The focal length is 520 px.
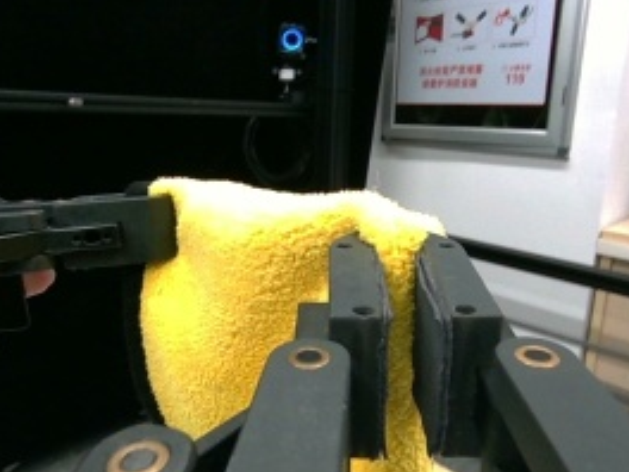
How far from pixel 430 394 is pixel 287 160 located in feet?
5.21

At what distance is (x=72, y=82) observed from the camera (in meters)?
1.20

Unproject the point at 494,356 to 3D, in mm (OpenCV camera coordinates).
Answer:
(25, 17, 71)

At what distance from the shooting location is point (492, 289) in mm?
1545

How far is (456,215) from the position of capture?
5.169 feet

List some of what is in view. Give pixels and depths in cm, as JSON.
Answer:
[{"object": "cloth", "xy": [246, 301], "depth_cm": 14.3}]

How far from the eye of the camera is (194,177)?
57.99 inches

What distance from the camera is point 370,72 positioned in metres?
1.54

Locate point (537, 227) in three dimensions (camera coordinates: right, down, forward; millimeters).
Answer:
(616, -23, 1395)

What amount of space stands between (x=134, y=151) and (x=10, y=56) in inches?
13.02

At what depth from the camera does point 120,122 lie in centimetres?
130.1

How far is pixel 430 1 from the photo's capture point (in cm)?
155.7

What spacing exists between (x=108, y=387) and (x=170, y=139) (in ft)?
2.54

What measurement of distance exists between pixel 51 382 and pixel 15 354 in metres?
0.14

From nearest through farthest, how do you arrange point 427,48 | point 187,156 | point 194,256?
point 194,256 < point 187,156 < point 427,48

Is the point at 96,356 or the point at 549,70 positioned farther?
the point at 96,356

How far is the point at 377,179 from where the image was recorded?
5.858 feet

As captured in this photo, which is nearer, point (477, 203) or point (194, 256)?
point (194, 256)
